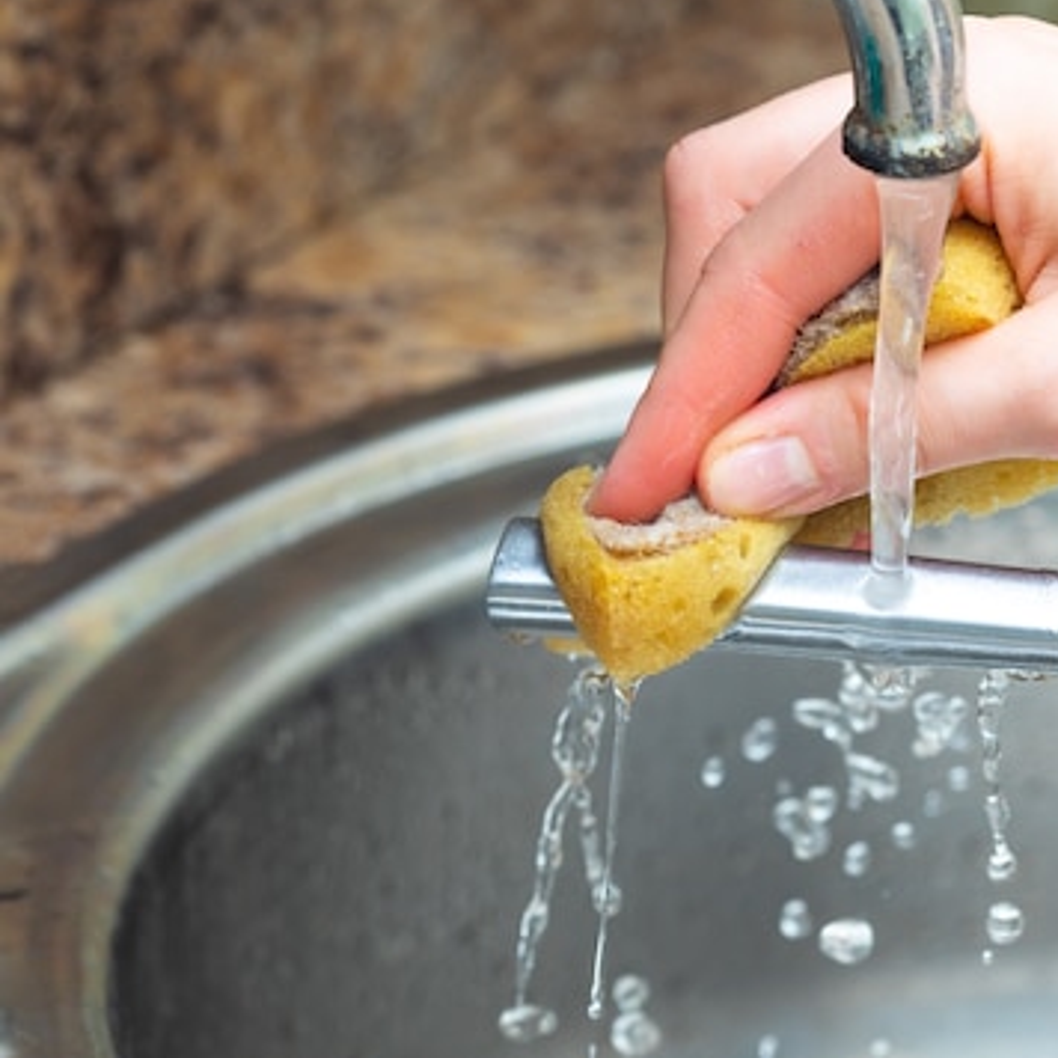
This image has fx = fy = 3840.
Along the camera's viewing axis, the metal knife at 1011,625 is 712 millimetres out.
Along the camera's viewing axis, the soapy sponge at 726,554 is 711 millimetres out.
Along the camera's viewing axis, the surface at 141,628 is 810 millimetres out.
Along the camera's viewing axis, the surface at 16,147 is 873 millimetres out.
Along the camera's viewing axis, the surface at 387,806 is 844 millimetres out.
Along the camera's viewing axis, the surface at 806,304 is 703 millimetres out.
